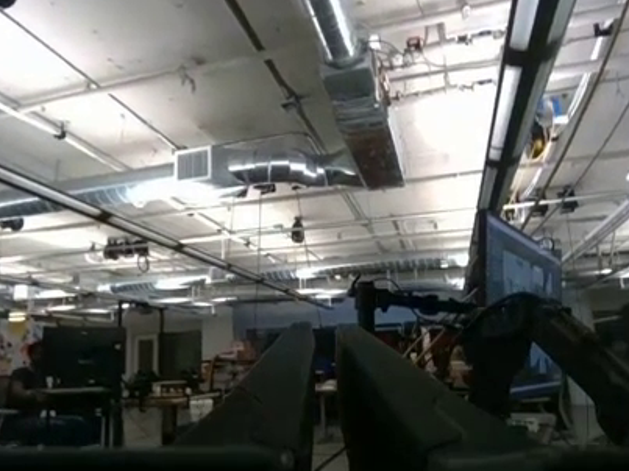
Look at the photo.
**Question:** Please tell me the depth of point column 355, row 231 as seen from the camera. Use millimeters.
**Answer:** 4957 mm

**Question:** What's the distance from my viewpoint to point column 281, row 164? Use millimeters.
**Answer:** 3366 mm

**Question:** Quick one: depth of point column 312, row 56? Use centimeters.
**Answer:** 280.2 cm

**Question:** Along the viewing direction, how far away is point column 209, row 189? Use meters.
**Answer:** 3.439 m

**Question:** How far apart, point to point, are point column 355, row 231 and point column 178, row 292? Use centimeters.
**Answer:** 179.9 cm

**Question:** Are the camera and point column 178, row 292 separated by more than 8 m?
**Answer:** no

